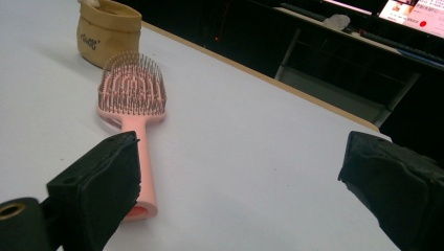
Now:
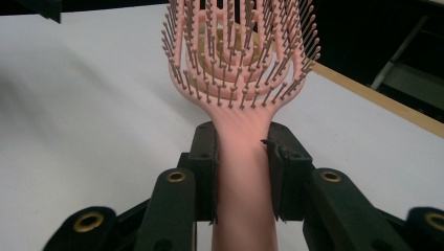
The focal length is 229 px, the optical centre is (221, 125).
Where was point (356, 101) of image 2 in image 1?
[230, 69]
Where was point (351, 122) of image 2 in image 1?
[222, 79]
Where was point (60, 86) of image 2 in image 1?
out of view
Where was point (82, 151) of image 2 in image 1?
out of view
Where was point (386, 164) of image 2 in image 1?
[243, 100]
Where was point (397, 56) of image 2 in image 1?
[285, 62]
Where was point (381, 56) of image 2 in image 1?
[275, 62]
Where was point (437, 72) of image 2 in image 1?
[313, 73]
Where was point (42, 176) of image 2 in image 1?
out of view
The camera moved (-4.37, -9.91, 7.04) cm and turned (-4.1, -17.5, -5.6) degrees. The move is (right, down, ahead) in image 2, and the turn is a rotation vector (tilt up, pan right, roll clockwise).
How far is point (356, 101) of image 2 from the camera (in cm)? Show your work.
Match in image 1: (230, 69)
Lens distortion: small
With the camera's turn undone = (230, 69) rotated by (4.1, 17.5, 5.6) degrees = (311, 52)
Shift in y = 52 - 101 = -49 px
Pixels from centre = 52 - 125 = -73 px
Depth = (focal length · move down - pixels from centre · move ahead) / shift = (229 · (-9.91) - (-73) · 7.04) / (-49) = (-2269.39 - (-513.92)) / (-49) = -1755.47 / (-49) = 35.8 cm
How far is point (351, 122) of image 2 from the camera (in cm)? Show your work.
Match in image 1: (222, 79)
Lens distortion: small
With the camera's turn undone = (222, 79) rotated by (4.1, 17.5, 5.6) degrees = (301, 63)
Shift in y = 63 - 122 = -59 px
Pixels from centre = 63 - 125 = -62 px
Depth = (focal length · move down - pixels from centre · move ahead) / shift = (229 · (-9.91) - (-62) · 7.04) / (-59) = (-2269.39 - (-436.48)) / (-59) = -1832.91 / (-59) = 31.1 cm
